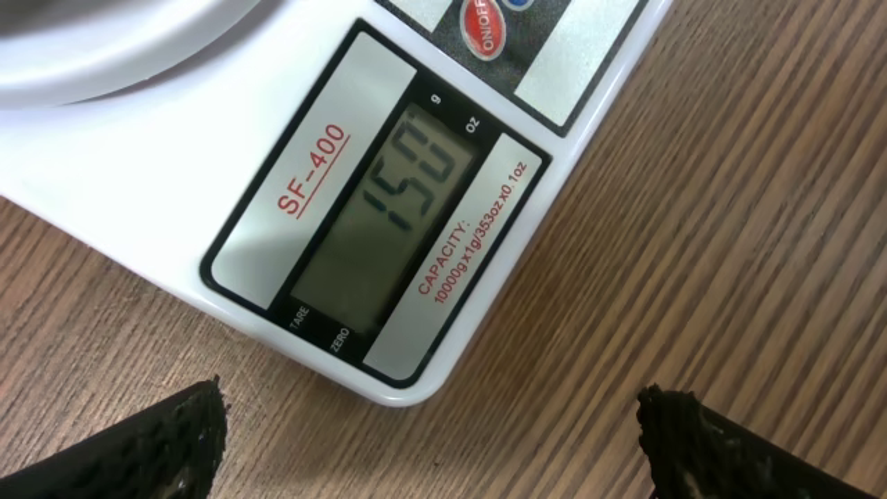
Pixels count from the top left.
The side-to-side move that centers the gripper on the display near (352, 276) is 2.0 cm left.
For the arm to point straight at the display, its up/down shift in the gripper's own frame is 2.2 cm up.
